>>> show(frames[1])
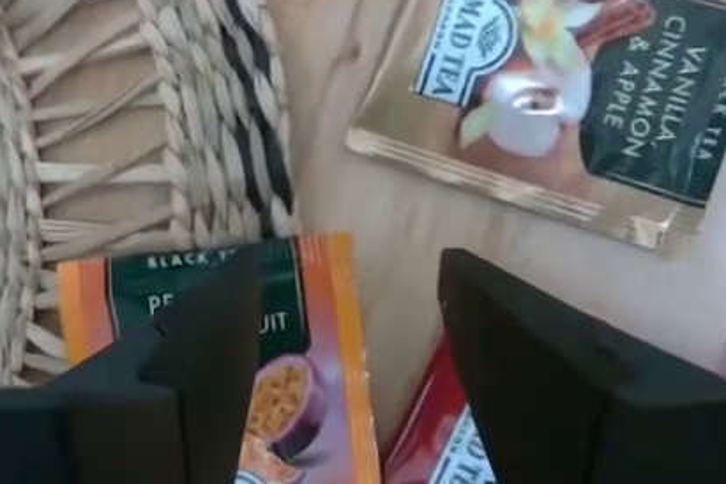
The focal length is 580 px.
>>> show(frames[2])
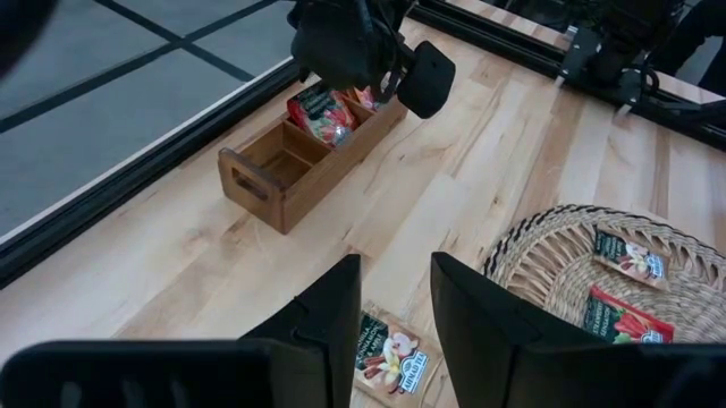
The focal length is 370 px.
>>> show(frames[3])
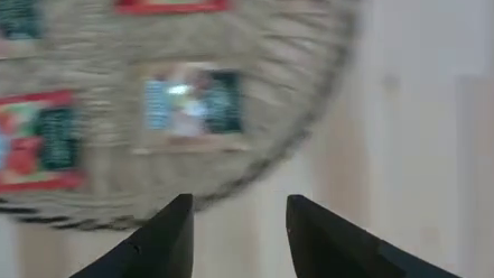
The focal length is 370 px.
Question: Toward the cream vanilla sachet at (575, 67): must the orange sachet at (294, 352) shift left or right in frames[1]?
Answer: Right.

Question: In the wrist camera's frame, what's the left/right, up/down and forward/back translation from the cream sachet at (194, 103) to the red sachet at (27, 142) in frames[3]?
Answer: Left by 11.7 cm, down by 2.6 cm, forward by 0.7 cm.

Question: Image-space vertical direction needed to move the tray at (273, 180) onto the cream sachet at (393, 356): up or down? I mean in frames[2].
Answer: Down.

